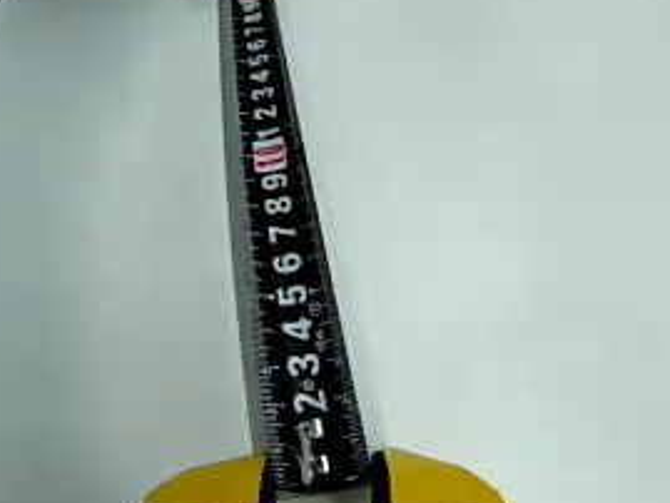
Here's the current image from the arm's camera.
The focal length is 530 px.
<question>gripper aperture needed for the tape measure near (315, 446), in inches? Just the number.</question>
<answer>1.0</answer>
